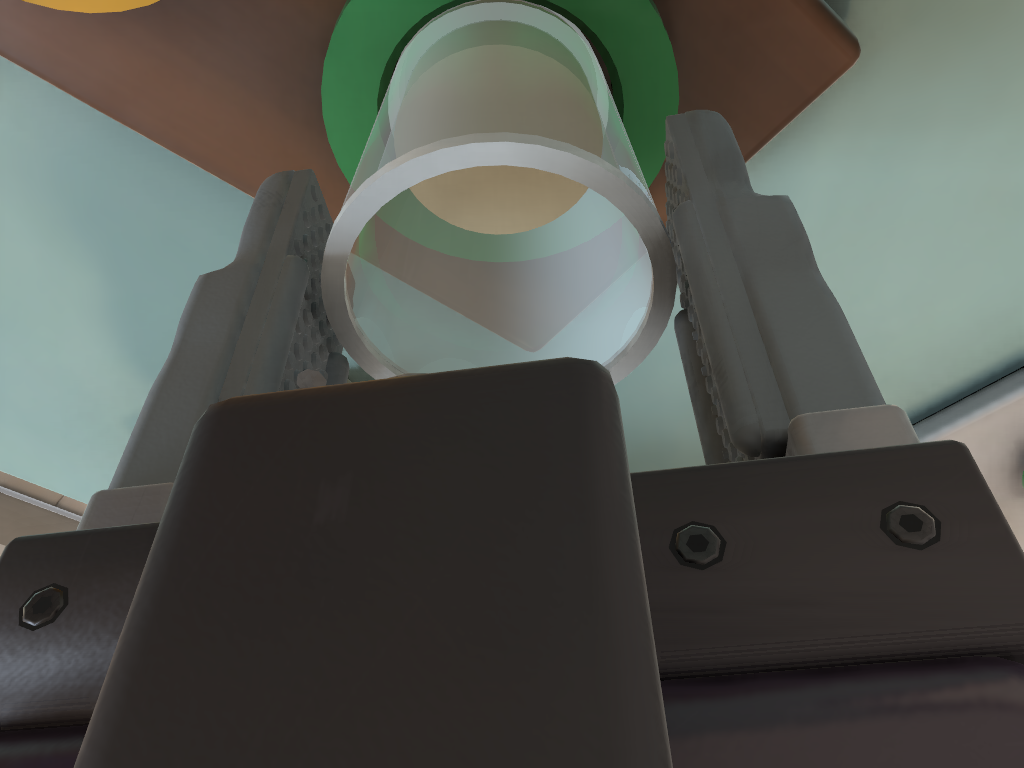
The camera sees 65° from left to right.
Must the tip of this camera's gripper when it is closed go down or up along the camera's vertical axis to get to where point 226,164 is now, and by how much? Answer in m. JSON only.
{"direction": "up", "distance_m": 0.019}

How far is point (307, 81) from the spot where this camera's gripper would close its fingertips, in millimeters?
61

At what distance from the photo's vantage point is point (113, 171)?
0.703ft

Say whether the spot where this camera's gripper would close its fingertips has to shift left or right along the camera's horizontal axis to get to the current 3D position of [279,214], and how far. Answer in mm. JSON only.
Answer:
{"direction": "left", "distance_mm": 37}

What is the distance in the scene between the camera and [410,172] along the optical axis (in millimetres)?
116

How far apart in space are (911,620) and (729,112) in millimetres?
151

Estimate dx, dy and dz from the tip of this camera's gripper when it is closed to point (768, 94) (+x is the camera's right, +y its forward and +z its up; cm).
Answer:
(6.2, 3.0, 3.2)

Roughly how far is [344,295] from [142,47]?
0.090 m

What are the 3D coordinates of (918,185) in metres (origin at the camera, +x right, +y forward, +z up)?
(0.113, 0.221, 0.055)

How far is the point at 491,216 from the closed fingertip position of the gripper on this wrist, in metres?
0.027

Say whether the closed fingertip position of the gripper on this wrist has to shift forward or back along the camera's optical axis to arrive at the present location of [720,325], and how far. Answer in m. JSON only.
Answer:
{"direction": "back", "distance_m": 0.052}

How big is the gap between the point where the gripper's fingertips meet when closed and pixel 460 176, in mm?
24

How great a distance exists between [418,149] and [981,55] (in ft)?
0.516

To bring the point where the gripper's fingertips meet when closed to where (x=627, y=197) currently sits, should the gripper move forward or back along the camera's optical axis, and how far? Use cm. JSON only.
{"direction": "back", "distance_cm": 3.5}

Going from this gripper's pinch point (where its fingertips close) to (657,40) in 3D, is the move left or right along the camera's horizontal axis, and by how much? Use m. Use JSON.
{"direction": "right", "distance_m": 0.033}

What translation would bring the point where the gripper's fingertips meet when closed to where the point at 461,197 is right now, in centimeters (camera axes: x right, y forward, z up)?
(-0.8, 2.3, 0.7)

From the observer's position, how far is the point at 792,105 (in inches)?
7.34

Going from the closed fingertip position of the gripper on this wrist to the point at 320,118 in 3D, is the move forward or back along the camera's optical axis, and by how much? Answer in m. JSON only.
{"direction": "forward", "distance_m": 0.033}

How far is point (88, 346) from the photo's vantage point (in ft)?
0.854

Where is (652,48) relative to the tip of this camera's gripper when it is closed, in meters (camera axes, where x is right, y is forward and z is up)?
(0.033, 0.015, 0.037)
